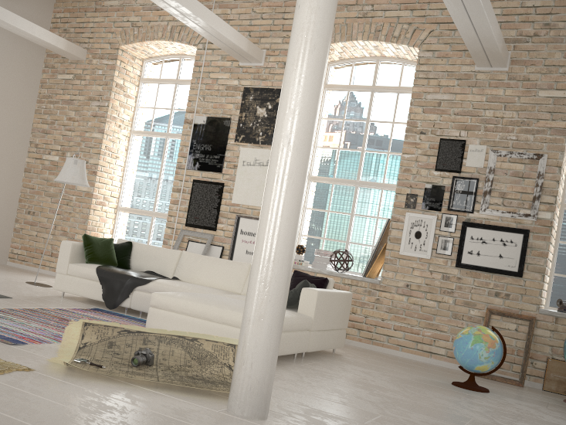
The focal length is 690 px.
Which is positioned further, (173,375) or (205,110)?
(205,110)

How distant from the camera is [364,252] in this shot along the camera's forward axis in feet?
30.7

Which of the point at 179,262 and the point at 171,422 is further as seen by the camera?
the point at 179,262

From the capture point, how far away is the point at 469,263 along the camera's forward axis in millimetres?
8140

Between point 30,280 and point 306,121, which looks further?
point 30,280

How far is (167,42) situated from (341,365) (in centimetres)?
592

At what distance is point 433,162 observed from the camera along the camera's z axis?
27.8ft

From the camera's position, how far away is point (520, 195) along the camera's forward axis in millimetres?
8031

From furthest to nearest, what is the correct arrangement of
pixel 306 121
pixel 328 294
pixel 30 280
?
1. pixel 30 280
2. pixel 328 294
3. pixel 306 121

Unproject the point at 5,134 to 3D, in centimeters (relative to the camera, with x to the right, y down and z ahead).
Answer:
(-445, -125, 1064)

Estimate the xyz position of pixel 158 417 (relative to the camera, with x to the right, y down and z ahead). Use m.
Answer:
(-0.64, 1.06, 3.51)

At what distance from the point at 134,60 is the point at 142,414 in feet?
27.7

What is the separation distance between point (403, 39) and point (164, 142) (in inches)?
161

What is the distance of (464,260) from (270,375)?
4779 mm

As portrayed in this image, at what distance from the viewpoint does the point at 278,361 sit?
6.17 metres

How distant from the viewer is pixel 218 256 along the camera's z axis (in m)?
9.38

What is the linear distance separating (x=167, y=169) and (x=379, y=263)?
3880mm

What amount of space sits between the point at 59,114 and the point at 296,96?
7.97 metres

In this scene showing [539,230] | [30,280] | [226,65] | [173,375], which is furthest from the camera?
[226,65]

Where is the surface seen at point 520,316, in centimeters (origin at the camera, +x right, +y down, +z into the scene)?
(257, 114, 784)

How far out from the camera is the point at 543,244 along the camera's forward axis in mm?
7869

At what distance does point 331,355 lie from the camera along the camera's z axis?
722cm

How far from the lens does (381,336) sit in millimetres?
8432
